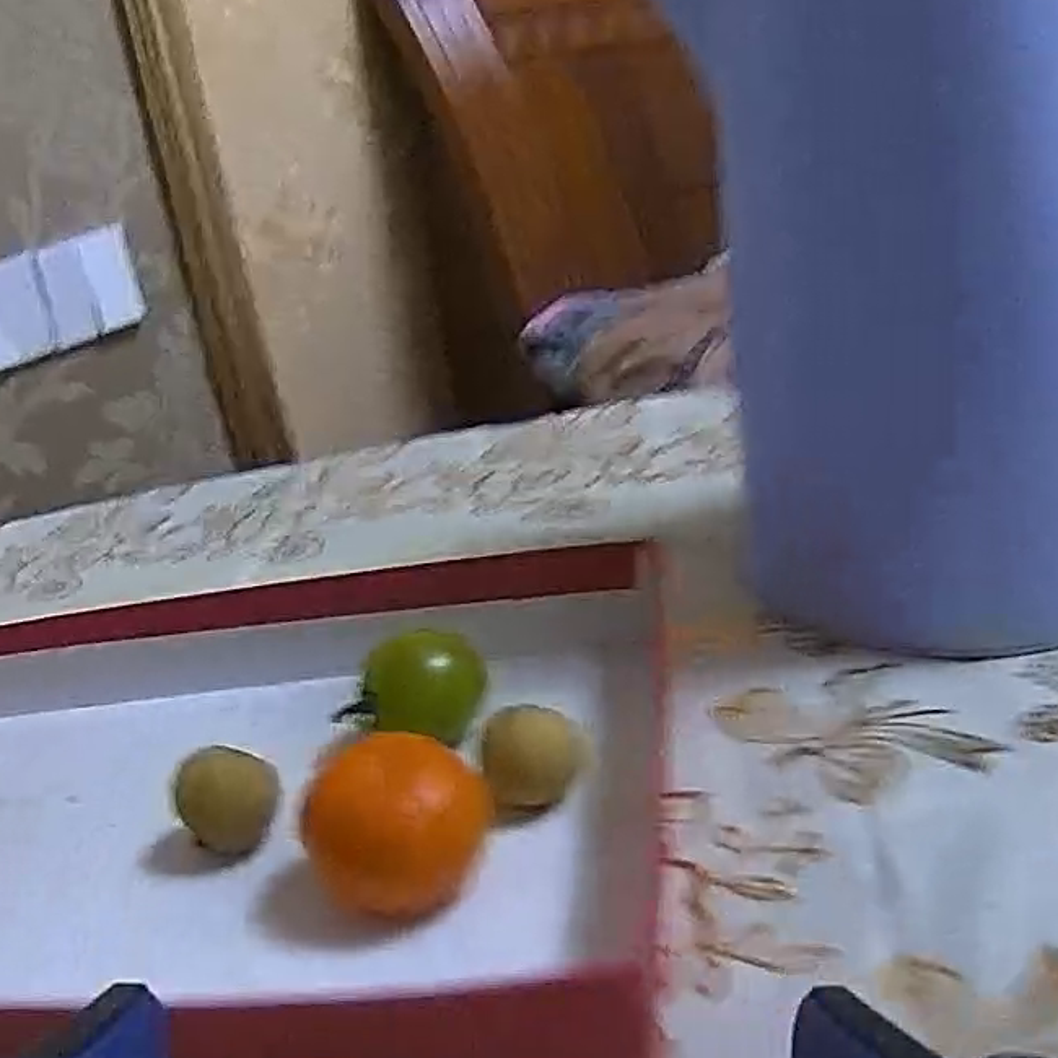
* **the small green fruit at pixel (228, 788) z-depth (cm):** 31.2
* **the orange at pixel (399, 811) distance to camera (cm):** 27.2
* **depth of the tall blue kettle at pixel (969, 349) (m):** 0.311
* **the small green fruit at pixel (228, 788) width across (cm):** 2.8
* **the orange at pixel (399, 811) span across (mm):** 42
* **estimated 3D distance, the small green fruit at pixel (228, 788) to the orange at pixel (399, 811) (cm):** 6.2
